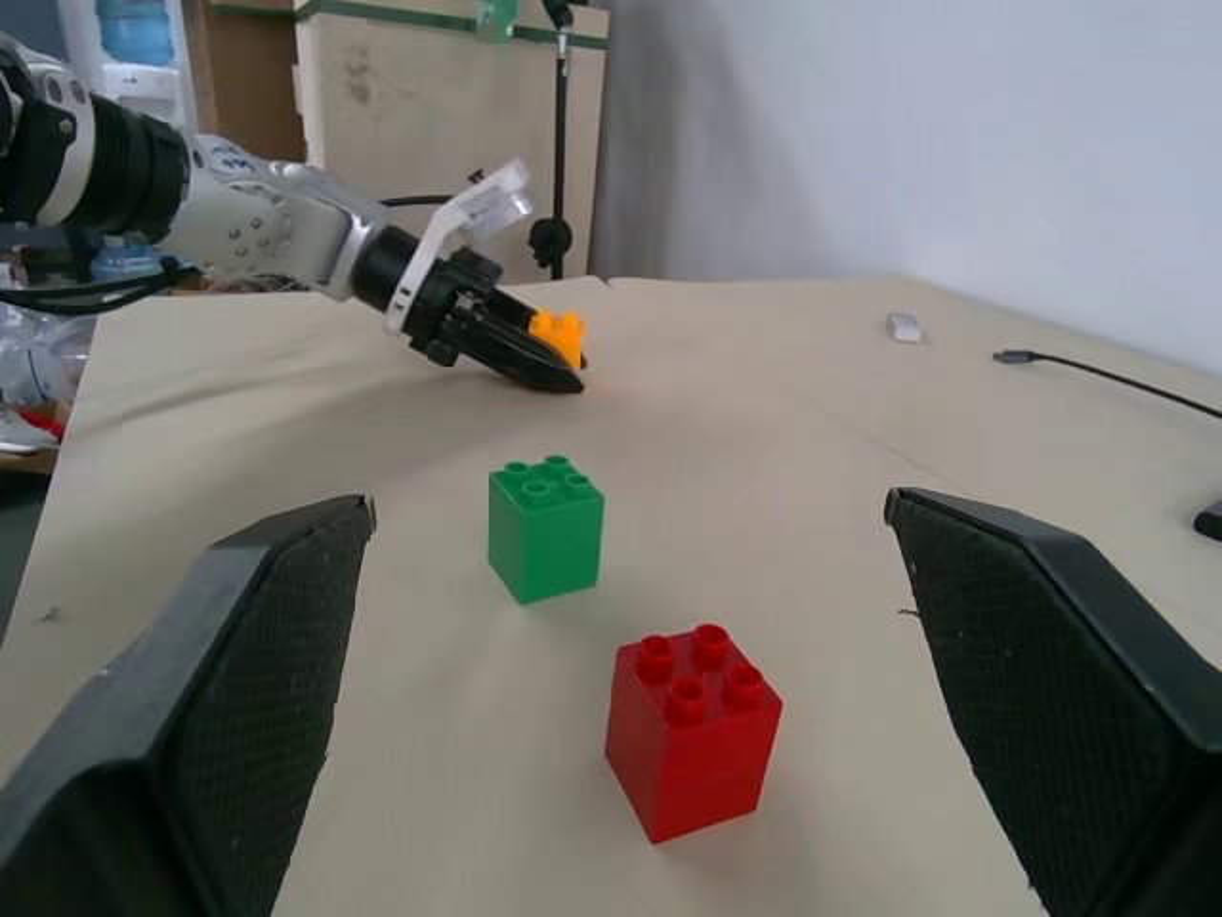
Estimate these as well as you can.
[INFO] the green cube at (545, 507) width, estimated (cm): 4
